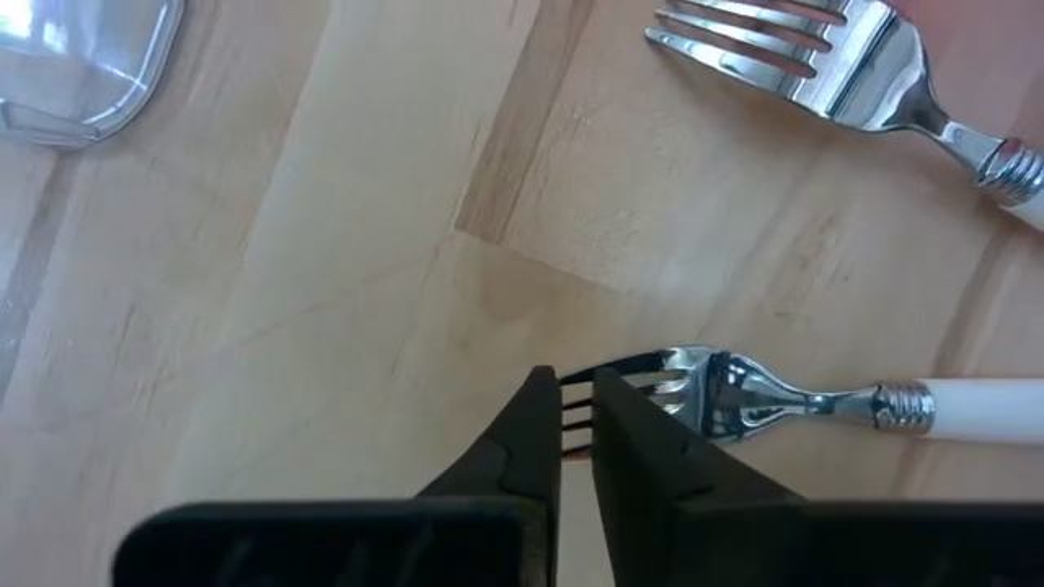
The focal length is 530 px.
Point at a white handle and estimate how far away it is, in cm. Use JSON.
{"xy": [987, 408], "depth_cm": 11.3}
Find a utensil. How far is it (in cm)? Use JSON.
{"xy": [827, 51], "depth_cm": 10.2}
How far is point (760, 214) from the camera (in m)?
0.12
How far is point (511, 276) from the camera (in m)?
0.12
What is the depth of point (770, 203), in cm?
11.6
